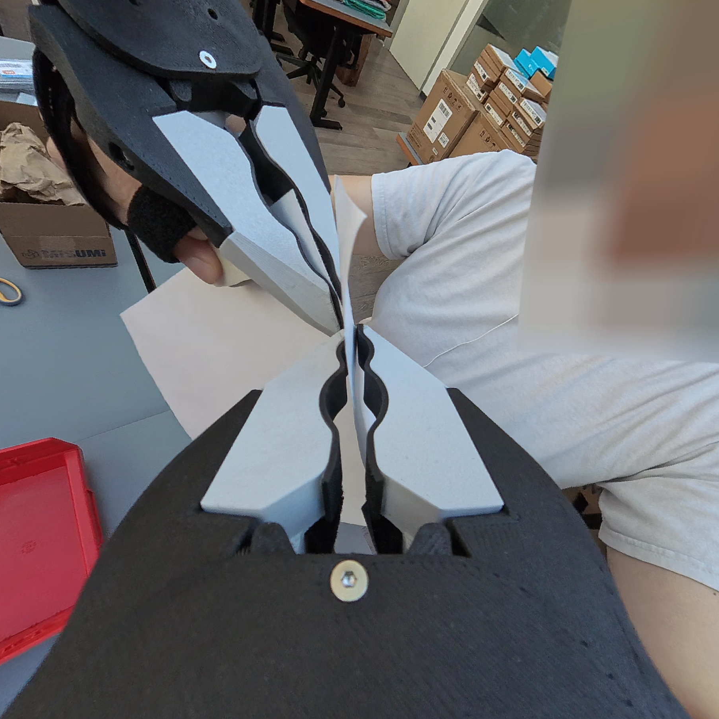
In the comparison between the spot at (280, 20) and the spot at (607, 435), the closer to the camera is the spot at (607, 435).
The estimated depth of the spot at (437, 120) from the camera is 62.6 in.
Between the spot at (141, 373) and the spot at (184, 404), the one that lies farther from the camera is the spot at (141, 373).
